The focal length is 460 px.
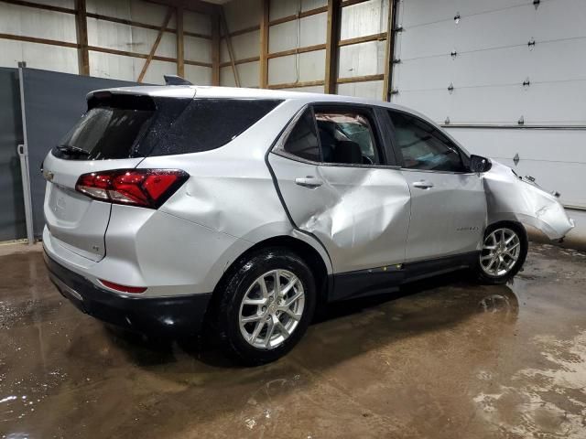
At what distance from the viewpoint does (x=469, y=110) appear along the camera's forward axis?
7.83 meters

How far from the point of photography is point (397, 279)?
3.40m

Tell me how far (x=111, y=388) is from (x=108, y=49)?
13.3m

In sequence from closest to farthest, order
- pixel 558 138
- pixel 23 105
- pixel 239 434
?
pixel 239 434, pixel 23 105, pixel 558 138

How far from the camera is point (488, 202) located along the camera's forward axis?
406 centimetres

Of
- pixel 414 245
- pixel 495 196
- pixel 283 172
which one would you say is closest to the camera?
pixel 283 172

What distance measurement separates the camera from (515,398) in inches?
99.9

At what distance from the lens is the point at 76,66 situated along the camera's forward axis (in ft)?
43.1

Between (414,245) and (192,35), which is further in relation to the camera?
(192,35)

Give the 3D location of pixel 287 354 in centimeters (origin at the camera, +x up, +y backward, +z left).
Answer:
(-87, -294, 3)

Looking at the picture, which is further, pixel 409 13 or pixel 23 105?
pixel 409 13

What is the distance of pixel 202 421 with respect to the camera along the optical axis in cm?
225

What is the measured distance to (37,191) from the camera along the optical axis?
5.51m

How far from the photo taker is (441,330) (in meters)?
3.43

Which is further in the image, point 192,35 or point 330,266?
point 192,35

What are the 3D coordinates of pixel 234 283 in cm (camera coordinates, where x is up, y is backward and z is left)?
(-35, -250, 32)

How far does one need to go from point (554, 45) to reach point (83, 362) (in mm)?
7197

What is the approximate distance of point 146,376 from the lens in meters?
2.64

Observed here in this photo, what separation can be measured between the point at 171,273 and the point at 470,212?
103 inches

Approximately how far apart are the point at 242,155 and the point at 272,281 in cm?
77

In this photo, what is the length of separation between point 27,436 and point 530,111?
24.1ft

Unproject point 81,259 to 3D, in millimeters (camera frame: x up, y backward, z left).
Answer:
(-211, -2424, 1120)

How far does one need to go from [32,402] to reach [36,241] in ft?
12.3
